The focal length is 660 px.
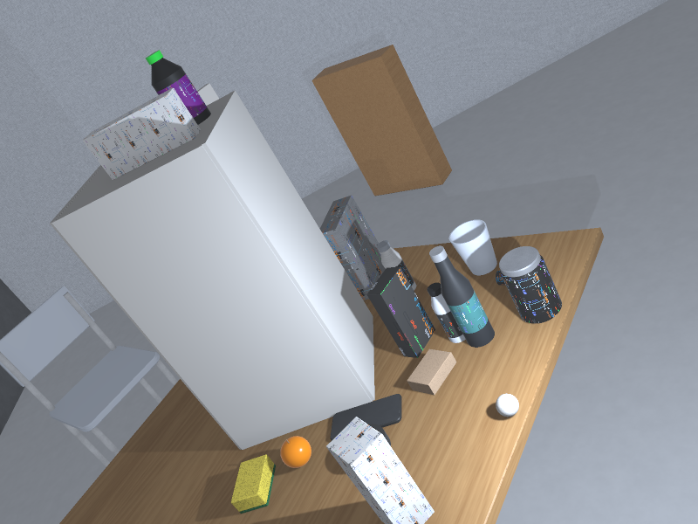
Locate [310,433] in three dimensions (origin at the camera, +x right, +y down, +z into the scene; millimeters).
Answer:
(-81, 359, 1381)

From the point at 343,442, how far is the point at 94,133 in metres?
0.685

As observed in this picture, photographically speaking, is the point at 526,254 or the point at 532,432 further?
the point at 532,432

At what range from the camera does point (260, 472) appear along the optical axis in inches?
51.10

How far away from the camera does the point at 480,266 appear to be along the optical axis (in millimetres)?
1520

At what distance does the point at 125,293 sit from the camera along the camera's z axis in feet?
4.056

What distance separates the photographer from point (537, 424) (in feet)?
7.232

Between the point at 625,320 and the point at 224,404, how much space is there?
1613 mm

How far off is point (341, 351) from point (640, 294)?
1.590m

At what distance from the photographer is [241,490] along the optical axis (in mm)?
1284

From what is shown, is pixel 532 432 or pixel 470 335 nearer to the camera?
pixel 470 335

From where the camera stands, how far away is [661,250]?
258.8 centimetres

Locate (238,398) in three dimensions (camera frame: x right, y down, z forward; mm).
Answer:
(-229, 284, 1369)

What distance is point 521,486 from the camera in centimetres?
204.3

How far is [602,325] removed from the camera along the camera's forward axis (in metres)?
2.420

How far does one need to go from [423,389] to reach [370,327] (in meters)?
0.291

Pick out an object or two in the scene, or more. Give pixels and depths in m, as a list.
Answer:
- jar (530, 285): 1.257 m
- box (142, 134): 1.152 m
- ball (507, 404): 1.136 m
- bottle (462, 301): 1.284 m

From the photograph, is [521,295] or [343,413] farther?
[343,413]
